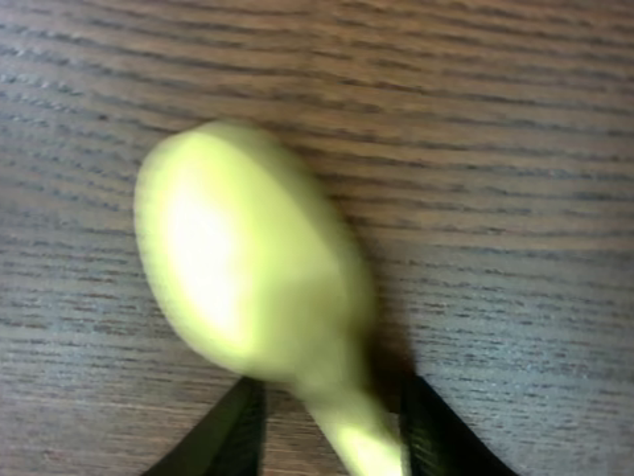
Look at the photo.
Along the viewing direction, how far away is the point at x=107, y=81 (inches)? 3.0 in.
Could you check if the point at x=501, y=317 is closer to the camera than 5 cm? Nope.
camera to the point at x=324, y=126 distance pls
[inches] 3.0 in.
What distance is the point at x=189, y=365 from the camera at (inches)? 3.7 in.
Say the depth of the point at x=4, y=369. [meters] 0.096 m.
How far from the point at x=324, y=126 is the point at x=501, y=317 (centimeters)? 5.5 cm.
